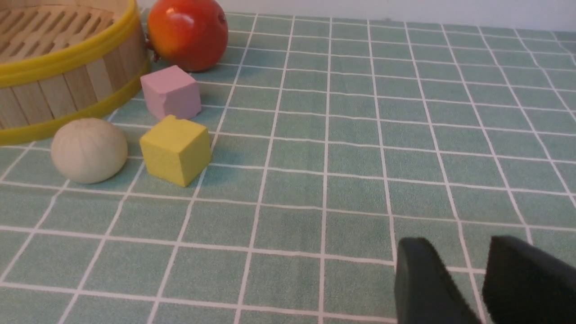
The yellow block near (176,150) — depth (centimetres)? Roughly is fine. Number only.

29

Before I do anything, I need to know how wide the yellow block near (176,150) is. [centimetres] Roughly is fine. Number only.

5

